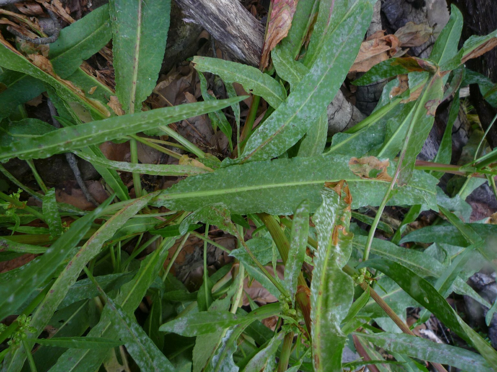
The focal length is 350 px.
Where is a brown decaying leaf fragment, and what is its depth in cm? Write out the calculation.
Location: (374, 51)
Edges: (349, 71), (395, 36)
Size in the image = √((395 − 349)² + (71 − 36)²) = 58 px
Physical size ≈ 4.2 cm
Distance = focal length × physical size ÷ size in the image = 350 × 4.2 ÷ 58 = 25.3 cm
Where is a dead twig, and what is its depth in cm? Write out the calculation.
Location: (72, 160)
Edges: (48, 100), (95, 204)
Size in the image = √((95 − 48)² + (204 − 100)²) = 114 px
Physical size ≈ 8.1 cm
Distance = focal length × physical size ÷ size in the image = 350 × 8.1 ÷ 114 = 24.9 cm
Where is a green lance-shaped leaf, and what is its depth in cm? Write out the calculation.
Location: (290, 186)
Edges: (153, 201), (436, 181)
Size in the image = √((436 − 153)² + (201 − 181)²) = 284 px
Physical size ≈ 15.9 cm
Distance = focal length × physical size ÷ size in the image = 350 × 15.9 ÷ 284 = 19.6 cm
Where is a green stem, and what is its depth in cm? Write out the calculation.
Location: (283, 255)
Edges: (266, 213), (309, 338)
Size in the image = √((309 − 266)² + (338 − 213)²) = 132 px
Physical size ≈ 7.0 cm
Distance = focal length × physical size ÷ size in the image = 350 × 7.0 ÷ 132 = 18.6 cm
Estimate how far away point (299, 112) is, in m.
0.190
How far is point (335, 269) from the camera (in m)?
0.148
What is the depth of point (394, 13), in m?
0.285
